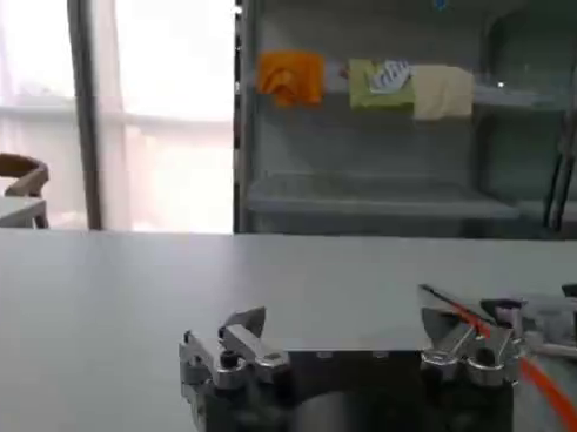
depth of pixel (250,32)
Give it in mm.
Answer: Estimated at 1452 millimeters.
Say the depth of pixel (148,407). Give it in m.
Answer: About 0.276 meters from the camera.
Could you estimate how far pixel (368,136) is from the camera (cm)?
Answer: That's 152.8 centimeters.
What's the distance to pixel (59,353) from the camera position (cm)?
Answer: Its depth is about 33.5 centimeters.
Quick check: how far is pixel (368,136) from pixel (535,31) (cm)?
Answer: Estimated: 65.4 centimeters.
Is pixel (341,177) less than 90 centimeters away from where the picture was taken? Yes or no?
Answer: no
